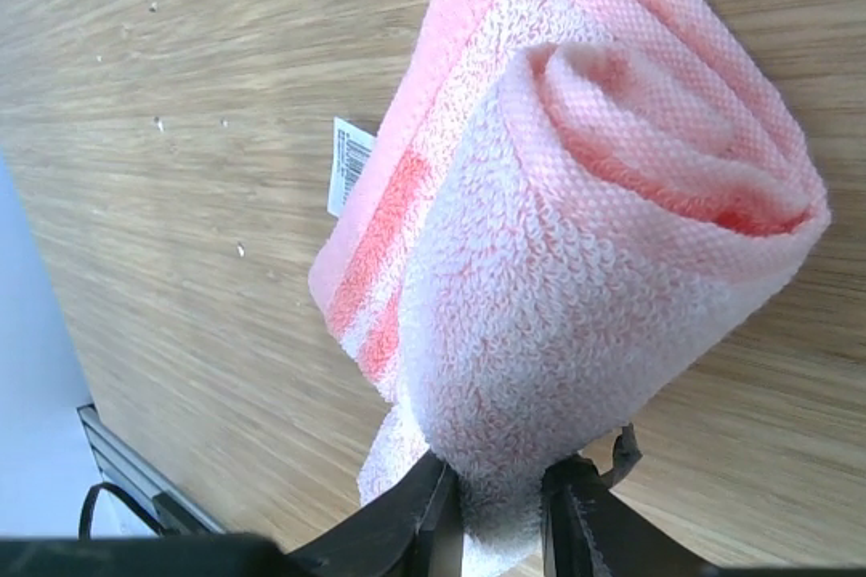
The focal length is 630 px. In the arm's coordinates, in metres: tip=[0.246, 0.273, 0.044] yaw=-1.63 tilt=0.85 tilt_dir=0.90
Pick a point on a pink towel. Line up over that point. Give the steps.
Pink towel: pixel (589, 189)
Where the gripper would land: (586, 404)
Error right in the image ≈ 0.035 m
Error up in the image ≈ 0.065 m
Image right, in the arm's axes = (cos(yaw), sin(yaw)) = (cos(-1.63), sin(-1.63)) = (-0.059, -0.998)
Image up, in the arm's axes = (-sin(yaw), cos(yaw)) = (0.998, -0.059)
Move = error right × image right + error up × image up = 0.035 × (-0.059, -0.998) + 0.065 × (0.998, -0.059) = (0.063, -0.039) m
New position = tip + move = (0.246, 0.273) + (0.063, -0.039) = (0.309, 0.234) m
Distance to move = √(0.063² + (-0.039)²) = 0.074 m
Lined up already (within 0.02 m)? 0.074 ≥ 0.02, so no
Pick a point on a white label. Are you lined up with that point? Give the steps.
White label: pixel (355, 143)
Where the gripper would land: (586, 404)
Error right in the image ≈ -0.086 m
Error up in the image ≈ 0.062 m
Image right, in the arm's axes = (cos(yaw), sin(yaw)) = (cos(-1.63), sin(-1.63)) = (-0.059, -0.998)
Image up, in the arm's axes = (-sin(yaw), cos(yaw)) = (0.998, -0.059)
Move = error right × image right + error up × image up = -0.086 × (-0.059, -0.998) + 0.062 × (0.998, -0.059) = (0.067, 0.082) m
New position = tip + move = (0.246, 0.273) + (0.067, 0.082) = (0.313, 0.355) m
Distance to move = √(0.067² + 0.082²) = 0.106 m
Lined up (within 0.02 m)? 0.106 ≥ 0.02, so no
